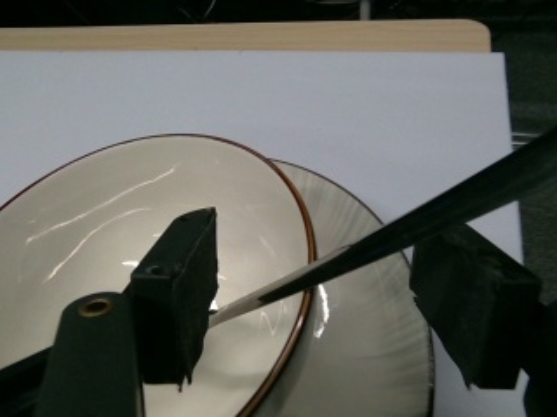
Given the point at (455, 150) and the point at (213, 122), the farther one from the lens is the point at (213, 122).
The distance between the lens and the point at (505, 105) is 23.2 cm.
Of the point at (253, 139) and the point at (352, 58), nearest the camera position is the point at (253, 139).
For the point at (13, 108) versus the point at (340, 89), closer to the camera is the point at (340, 89).
Measured point to point, the point at (213, 122) and the point at (505, 105) are 18.9 cm apart.
A straight line from the point at (455, 150) to the point at (352, 58) would be 12.0 cm long.
The point at (253, 139) and the point at (340, 89) are 7.5 cm apart.
